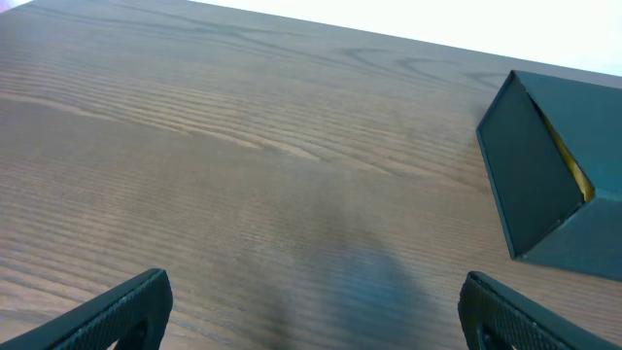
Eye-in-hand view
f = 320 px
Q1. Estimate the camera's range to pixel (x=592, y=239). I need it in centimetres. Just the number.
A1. 21.8

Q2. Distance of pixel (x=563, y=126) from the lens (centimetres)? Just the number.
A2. 24.5

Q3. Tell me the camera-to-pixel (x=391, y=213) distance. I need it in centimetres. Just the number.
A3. 28.3

